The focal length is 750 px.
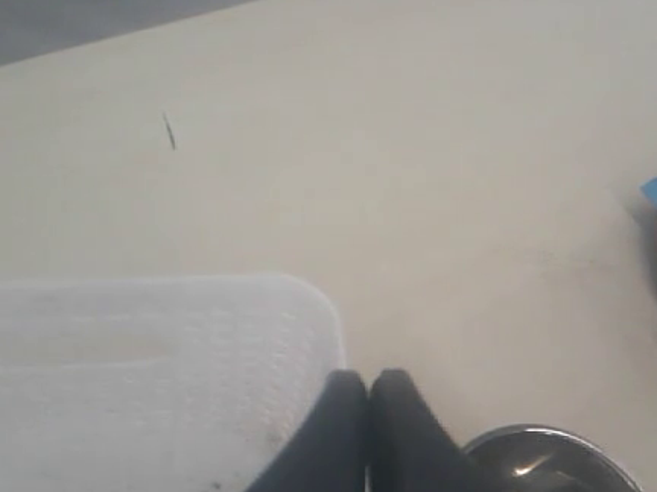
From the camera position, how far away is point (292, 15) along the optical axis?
41.7 cm

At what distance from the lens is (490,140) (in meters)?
0.378

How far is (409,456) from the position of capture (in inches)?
3.42

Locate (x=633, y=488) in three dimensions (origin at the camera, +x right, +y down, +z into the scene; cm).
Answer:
(8.2, 6.5, 19.8)

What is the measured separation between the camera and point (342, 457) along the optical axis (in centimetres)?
8.7

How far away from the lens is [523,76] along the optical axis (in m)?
0.408

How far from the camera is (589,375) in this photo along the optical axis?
30.6 cm

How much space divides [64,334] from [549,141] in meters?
0.261

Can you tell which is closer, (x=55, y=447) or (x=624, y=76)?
(x=55, y=447)

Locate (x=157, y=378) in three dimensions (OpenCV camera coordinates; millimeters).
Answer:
(-55, 43, 247)

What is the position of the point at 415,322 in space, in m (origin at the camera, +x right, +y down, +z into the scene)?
(0.037, 0.032, 0.312)

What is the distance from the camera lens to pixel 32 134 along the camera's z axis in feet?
1.146

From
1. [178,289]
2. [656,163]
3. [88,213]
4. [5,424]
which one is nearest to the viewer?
[178,289]

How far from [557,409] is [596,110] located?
182 millimetres

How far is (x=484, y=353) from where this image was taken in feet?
1.008

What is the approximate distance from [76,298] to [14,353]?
33mm

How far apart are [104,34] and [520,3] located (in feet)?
0.786

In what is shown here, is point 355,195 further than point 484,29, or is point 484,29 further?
point 484,29

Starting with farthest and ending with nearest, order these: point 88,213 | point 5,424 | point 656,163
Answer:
point 656,163 > point 88,213 > point 5,424

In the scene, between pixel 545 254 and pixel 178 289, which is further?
pixel 545 254

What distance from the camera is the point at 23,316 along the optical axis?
0.212 meters

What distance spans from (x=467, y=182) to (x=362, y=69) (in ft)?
0.293

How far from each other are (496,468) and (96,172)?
221mm
